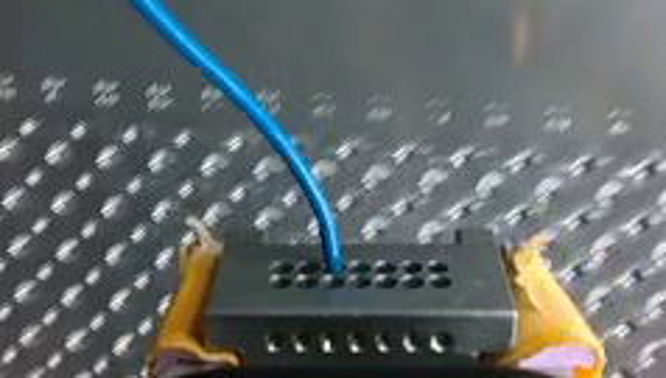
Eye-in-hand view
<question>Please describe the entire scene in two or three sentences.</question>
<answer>A dark grey block with rows of round holes is at the bottom of the view, between two worn yellow-orange pieces. A blue wire curves down from the upper left and meets the top of the block at one of its holes. Behind the block is a grey surface with a repeating pattern of shiny marks, and a plainer grey area lies beyond it.</answer>
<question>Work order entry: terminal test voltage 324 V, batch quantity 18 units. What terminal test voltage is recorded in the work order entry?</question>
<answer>The recorded terminal test voltage is 324 V.</answer>
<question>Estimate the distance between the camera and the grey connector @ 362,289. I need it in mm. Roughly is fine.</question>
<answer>Its depth is about 125 millimetres.</answer>
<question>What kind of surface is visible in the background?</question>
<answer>It is a grey, metallic-looking surface with rows of shiny, repeating marks.</answer>
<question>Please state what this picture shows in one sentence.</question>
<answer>The picture shows a blue wire entering one of the holes in a dark grey connector block, with worn yellow-orange pieces on either side of the block.</answer>
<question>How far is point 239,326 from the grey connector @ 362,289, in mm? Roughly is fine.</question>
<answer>Somewhere around 19 millimetres.</answer>
